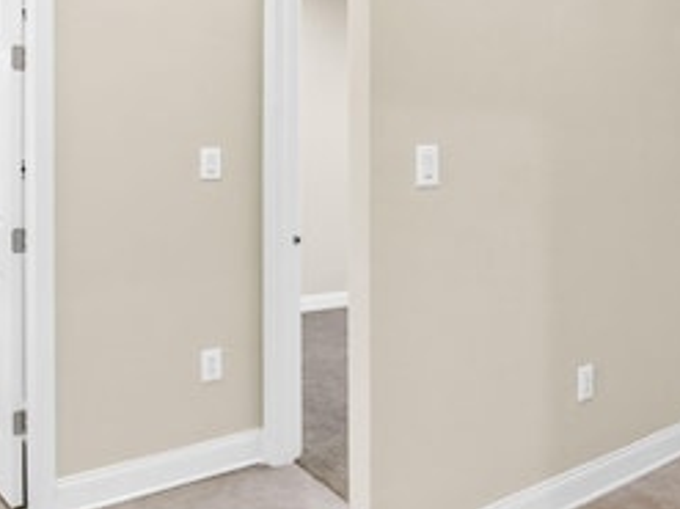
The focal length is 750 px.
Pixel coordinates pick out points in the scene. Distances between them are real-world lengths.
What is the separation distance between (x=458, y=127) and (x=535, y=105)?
1.18 feet

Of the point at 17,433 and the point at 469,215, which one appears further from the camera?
the point at 17,433

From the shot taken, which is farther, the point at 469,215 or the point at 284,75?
the point at 284,75

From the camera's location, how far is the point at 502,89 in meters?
2.39

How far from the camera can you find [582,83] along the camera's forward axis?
2.61m

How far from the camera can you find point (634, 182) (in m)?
2.82

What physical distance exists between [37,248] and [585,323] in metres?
1.97

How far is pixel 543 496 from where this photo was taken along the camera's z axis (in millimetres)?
2630

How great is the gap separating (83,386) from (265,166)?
106cm

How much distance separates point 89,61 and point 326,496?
184 cm

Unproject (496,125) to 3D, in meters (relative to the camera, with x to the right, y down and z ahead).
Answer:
(0.52, -0.43, 2.40)

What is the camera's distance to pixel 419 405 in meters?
2.33

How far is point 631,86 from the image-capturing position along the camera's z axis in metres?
2.77

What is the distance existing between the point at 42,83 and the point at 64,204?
43 centimetres

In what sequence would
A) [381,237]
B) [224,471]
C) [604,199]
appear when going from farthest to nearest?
[224,471], [604,199], [381,237]

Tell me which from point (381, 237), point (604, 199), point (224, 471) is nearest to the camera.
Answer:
point (381, 237)

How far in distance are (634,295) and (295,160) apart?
1510 millimetres

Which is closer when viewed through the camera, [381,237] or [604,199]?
[381,237]

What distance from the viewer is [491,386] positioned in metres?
2.48

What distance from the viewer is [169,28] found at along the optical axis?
120 inches

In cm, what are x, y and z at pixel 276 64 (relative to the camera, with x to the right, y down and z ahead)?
(-24, -80, 317)

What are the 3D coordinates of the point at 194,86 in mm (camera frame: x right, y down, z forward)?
(-556, -685, 3117)

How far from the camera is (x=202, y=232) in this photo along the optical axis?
3.20m
